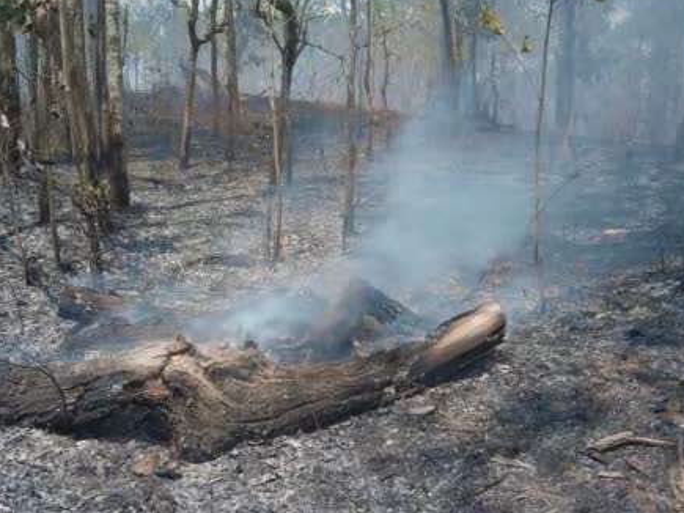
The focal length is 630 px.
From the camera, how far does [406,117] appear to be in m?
24.0

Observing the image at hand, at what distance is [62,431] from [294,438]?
67.5 inches

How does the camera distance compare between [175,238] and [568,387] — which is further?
[175,238]

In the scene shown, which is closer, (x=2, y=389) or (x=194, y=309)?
(x=2, y=389)

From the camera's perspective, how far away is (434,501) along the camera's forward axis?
13.2 ft

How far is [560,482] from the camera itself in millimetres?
4085

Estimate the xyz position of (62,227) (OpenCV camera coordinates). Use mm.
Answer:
(-4367, -453, 9726)

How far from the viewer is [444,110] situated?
22103 mm

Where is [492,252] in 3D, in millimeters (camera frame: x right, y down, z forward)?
(2240, -59, 9467)

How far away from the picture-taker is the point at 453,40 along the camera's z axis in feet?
61.9

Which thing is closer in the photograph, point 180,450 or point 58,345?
point 180,450

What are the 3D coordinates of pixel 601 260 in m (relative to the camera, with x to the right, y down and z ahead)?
(3.61, 0.05, 8.91)

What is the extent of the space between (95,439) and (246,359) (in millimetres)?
1239

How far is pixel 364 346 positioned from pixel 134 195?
7968 mm

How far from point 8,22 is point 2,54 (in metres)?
2.58

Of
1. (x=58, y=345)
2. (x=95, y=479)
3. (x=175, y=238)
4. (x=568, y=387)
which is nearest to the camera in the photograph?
(x=95, y=479)

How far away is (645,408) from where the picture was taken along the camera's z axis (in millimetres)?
4816

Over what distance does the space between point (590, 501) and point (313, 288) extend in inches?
181

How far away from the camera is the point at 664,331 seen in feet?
20.3

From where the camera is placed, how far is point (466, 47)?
28.4m

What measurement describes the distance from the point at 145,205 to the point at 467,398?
841 cm

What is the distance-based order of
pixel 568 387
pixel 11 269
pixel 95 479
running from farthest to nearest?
pixel 11 269, pixel 568 387, pixel 95 479

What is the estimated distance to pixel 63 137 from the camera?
14761 millimetres
